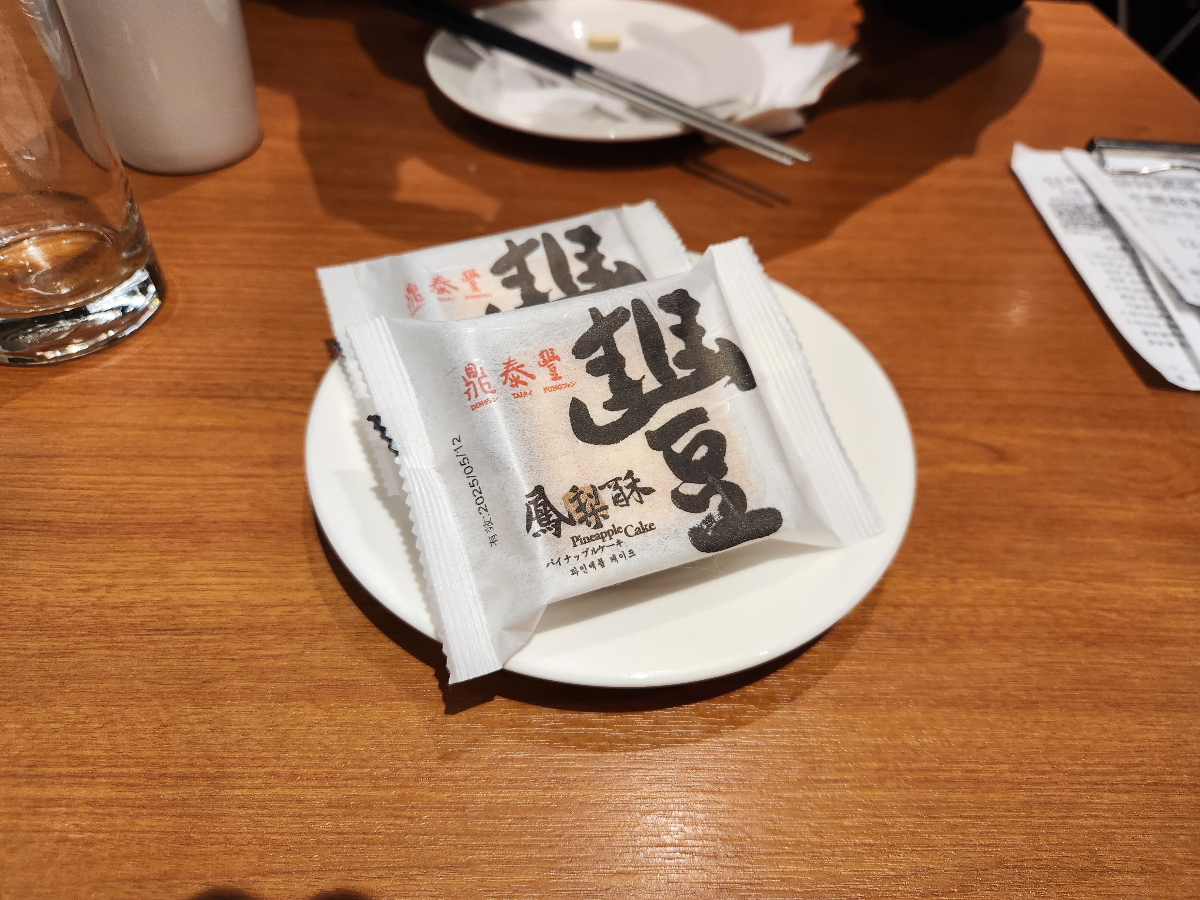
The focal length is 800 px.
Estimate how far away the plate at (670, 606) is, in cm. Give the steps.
Edge pixels: (329, 544), (913, 438)
True span ~ 16.3 cm
Span in the image = sqrt((913 - 329)**2 + (544 - 438)**2) = 594 px
Distance = focal length * true span / span in the image = 800 * 16.3 / 594 = 22.0 cm
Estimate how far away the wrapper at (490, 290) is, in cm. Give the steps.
Edge pixels: (344, 372), (690, 264)
True span ~ 10.2 cm
Span in the image = sqrt((690 - 344)**2 + (372 - 264)**2) = 362 px
Distance = focal length * true span / span in the image = 800 * 10.2 / 362 = 22.5 cm
